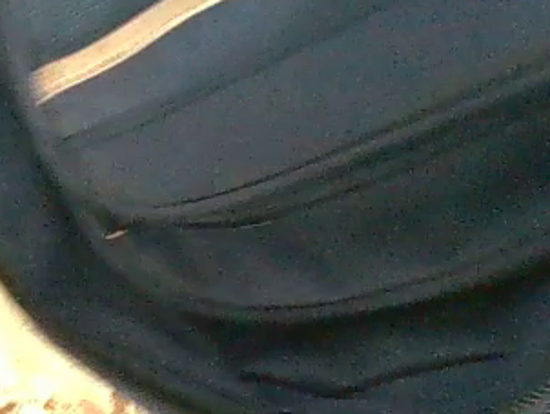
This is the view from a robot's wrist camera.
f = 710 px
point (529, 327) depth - 0.157 m
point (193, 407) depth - 0.169 m
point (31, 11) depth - 0.206 m
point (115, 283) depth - 0.202 m
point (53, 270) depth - 0.201 m
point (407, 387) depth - 0.167 m
